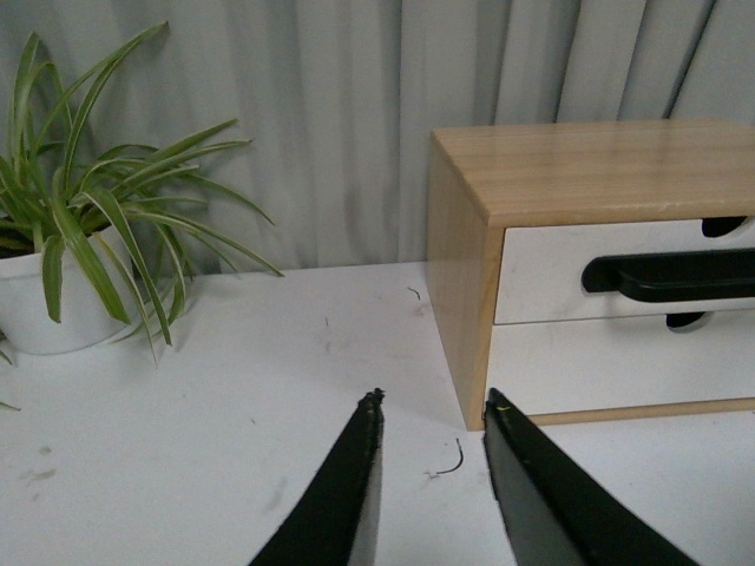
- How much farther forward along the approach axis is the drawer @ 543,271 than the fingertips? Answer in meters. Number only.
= 0.216
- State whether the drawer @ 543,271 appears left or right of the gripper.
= right
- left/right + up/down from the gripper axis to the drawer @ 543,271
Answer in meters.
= right 0.108, down 0.086
